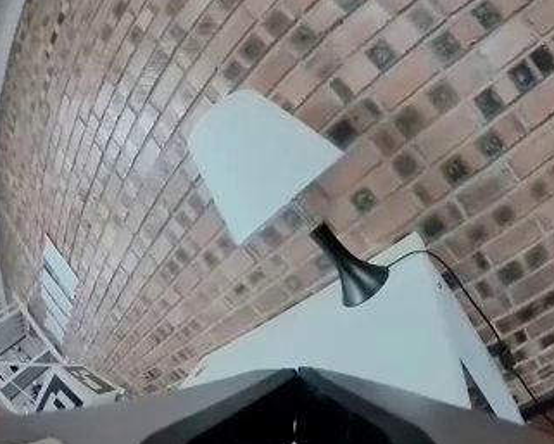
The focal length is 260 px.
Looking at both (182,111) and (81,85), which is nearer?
(182,111)

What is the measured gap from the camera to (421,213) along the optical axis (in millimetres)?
442

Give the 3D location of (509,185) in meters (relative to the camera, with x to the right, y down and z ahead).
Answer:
(0.414, -0.072, 0.361)

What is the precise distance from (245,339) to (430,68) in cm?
74.7

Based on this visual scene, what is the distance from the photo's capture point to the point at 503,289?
411 millimetres

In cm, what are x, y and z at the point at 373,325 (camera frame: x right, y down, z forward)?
(12.5, 13.4, 30.7)

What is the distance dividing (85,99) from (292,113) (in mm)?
677

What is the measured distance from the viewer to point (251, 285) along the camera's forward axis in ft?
2.141

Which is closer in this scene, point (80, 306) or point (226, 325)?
point (226, 325)

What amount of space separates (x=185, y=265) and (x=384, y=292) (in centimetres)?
55.7

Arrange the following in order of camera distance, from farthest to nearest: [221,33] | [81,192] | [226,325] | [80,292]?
[80,292] > [81,192] > [226,325] > [221,33]

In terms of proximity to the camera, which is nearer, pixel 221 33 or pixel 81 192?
pixel 221 33

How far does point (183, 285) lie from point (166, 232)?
6.84 inches

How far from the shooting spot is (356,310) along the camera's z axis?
1.231 ft

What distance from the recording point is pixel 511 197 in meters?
0.365

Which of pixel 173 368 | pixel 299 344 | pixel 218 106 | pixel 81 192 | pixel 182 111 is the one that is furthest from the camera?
pixel 173 368

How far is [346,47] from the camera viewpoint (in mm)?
404

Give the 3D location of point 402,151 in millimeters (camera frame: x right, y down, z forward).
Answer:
(222, -129, 425)

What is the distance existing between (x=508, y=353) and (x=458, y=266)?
200mm

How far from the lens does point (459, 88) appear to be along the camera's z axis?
0.354m

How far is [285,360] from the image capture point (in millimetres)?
402

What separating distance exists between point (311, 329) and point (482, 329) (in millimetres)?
390

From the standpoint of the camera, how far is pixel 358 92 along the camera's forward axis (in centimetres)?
42.2
